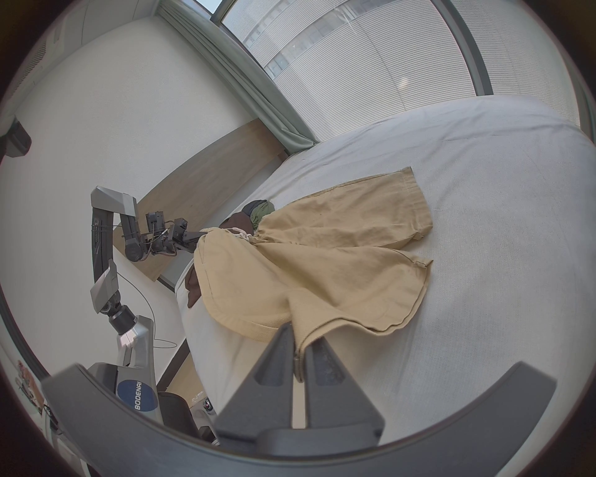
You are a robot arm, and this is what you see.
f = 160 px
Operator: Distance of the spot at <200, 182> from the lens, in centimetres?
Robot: 95.3 centimetres.
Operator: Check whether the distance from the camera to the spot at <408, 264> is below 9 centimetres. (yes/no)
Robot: No.
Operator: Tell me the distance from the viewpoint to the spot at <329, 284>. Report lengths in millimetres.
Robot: 201 millimetres.
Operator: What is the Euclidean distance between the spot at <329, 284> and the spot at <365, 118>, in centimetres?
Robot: 133.5 centimetres.
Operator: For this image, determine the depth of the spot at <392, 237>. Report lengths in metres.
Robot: 0.208 metres.
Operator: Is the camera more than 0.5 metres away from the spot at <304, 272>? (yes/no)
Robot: No.
